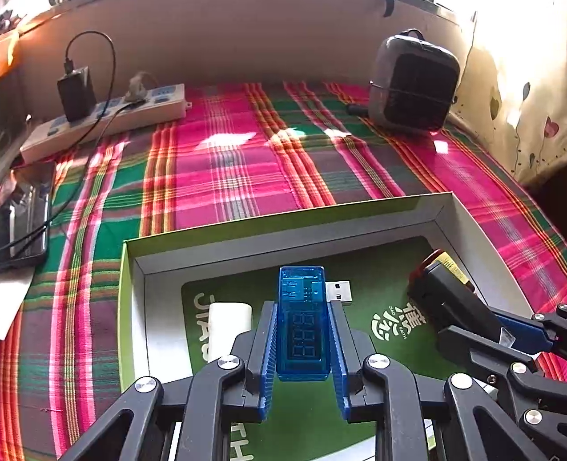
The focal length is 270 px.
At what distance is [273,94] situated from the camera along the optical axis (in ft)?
1.25

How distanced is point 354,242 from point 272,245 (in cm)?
6.0

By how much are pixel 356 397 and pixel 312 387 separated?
0.07 m

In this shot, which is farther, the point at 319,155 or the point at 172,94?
the point at 172,94

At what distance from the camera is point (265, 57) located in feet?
1.33

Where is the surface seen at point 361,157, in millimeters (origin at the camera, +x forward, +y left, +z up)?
(278, -83, 78)

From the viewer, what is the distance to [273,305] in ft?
0.38

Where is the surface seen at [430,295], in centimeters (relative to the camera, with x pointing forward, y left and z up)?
(12.8, -7.8, -3.4)

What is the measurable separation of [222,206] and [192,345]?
112 millimetres

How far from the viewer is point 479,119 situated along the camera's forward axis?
461 mm

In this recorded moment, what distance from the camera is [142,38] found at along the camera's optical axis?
1.085 feet

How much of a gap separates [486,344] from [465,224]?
12.1 centimetres

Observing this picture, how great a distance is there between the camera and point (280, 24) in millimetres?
369

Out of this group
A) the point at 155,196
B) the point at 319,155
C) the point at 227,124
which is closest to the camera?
the point at 155,196

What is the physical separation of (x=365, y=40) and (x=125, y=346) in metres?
0.56

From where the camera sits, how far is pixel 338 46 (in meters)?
0.41

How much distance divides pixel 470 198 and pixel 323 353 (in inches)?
10.18

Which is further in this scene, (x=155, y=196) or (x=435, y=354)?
(x=155, y=196)

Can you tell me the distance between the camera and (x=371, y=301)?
164 mm

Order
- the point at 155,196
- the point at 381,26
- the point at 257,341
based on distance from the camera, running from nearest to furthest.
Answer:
the point at 257,341 < the point at 155,196 < the point at 381,26

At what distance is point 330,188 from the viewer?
0.782 feet

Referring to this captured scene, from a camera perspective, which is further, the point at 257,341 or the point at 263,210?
the point at 263,210

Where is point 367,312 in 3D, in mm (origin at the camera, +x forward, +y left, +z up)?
(159, -52, -51)
